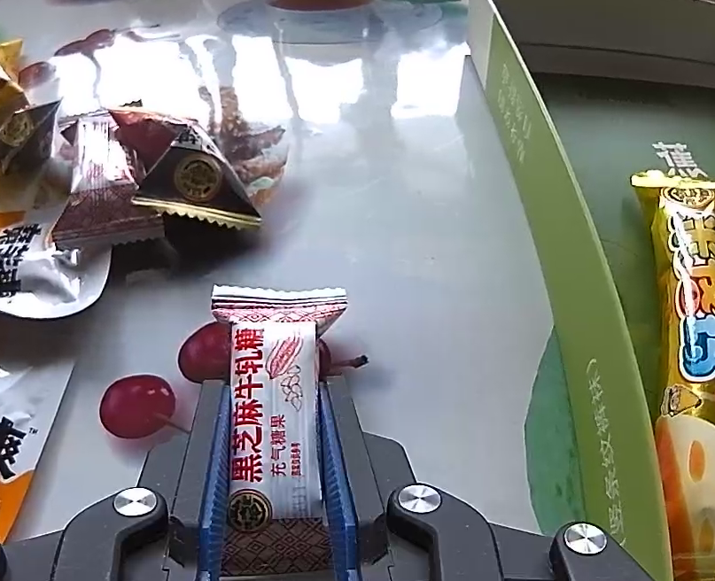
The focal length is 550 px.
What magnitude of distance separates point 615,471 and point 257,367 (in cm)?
8.1

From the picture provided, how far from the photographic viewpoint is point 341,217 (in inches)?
6.51

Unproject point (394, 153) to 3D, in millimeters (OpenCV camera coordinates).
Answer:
(13, -46, 182)

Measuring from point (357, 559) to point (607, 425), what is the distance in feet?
0.216

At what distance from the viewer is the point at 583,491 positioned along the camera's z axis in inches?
4.71

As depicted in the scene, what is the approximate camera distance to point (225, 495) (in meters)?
0.093

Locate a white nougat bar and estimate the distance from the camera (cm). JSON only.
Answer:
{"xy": [275, 412], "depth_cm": 10.9}

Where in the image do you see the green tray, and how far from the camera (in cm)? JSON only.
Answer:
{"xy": [526, 146], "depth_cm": 15.9}

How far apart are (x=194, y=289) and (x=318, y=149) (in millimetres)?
67

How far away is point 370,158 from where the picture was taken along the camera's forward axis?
0.180 metres

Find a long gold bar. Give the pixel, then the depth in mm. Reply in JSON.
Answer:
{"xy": [704, 386], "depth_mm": 109}

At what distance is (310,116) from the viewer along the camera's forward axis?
0.193 meters

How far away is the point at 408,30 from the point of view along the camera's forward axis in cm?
23.0

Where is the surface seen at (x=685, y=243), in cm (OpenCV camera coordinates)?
(9.4, -1.1, 13.4)

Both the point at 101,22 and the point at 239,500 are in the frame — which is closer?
the point at 239,500

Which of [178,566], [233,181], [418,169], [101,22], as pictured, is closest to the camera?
[178,566]

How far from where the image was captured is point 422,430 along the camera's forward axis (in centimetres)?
12.9

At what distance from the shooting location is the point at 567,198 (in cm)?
13.1

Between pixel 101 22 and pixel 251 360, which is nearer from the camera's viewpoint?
pixel 251 360

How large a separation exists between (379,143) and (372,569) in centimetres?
14.6
